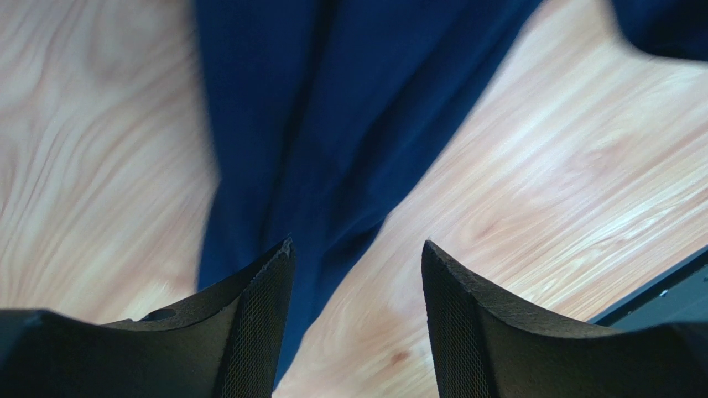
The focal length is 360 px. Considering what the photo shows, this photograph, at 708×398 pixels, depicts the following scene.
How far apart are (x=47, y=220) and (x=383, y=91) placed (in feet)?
0.542

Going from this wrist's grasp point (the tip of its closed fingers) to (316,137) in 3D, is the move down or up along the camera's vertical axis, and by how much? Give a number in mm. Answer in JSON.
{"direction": "up", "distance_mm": 49}

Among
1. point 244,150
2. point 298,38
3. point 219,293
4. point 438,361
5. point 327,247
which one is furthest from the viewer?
point 327,247

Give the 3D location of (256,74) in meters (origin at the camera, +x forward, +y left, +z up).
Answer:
(0.148, 0.042, 0.053)

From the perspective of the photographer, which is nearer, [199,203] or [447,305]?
[447,305]

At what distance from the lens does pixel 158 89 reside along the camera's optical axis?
0.143 meters

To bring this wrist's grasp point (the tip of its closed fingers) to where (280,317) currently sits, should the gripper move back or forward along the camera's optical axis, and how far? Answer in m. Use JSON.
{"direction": "back", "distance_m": 0.030}

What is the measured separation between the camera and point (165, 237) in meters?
0.181

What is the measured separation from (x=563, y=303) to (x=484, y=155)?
6.88 inches

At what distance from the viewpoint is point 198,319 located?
0.070 m

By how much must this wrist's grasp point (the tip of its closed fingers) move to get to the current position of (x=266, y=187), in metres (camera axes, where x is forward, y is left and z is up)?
(0.029, 0.045, 0.026)

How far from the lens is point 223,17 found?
134 millimetres

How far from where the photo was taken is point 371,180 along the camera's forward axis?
0.183 m

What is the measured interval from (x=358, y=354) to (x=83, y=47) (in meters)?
0.243

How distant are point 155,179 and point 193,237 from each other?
0.119 feet

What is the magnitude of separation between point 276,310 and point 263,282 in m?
0.019

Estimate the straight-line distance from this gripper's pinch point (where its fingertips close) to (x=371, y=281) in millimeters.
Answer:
87

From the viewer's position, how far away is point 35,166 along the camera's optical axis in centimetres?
15.0

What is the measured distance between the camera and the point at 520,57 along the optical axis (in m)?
0.167

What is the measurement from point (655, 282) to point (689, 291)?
0.046m

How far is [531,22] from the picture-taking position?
0.522 feet

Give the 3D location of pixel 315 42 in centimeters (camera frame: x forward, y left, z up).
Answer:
(14.6, 1.8, 6.5)

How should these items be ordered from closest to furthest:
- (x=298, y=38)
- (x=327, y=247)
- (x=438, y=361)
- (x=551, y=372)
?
1. (x=551, y=372)
2. (x=438, y=361)
3. (x=298, y=38)
4. (x=327, y=247)

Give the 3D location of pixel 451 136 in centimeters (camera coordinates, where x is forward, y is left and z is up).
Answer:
(18.2, -4.7, 3.4)

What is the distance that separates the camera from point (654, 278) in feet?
0.978

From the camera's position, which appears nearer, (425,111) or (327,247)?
(425,111)

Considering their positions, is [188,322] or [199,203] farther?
[199,203]
